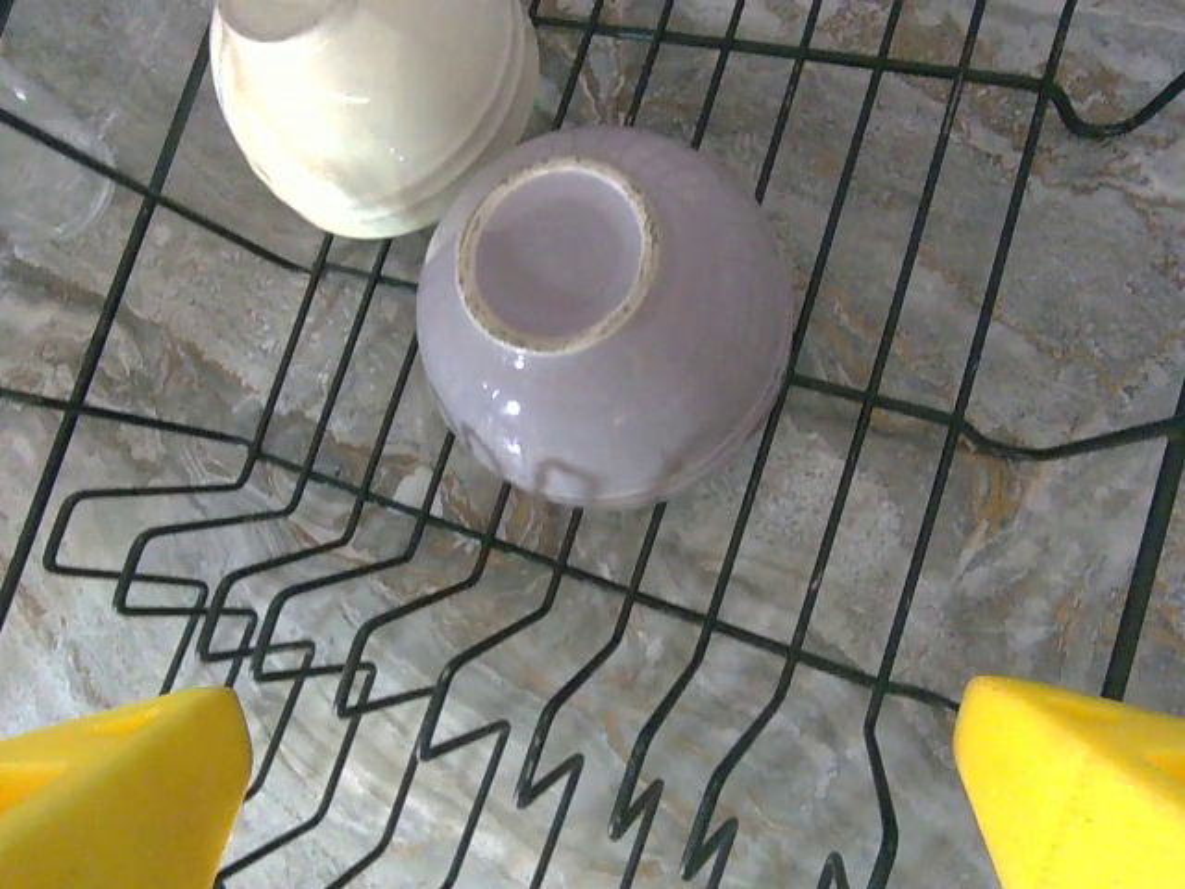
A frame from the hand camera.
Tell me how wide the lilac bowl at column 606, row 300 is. approx. 10.2cm
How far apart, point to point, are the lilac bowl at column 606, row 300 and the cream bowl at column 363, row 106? approx. 11.0cm
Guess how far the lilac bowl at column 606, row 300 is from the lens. approx. 17.0cm
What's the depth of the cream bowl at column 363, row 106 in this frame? approx. 21.6cm
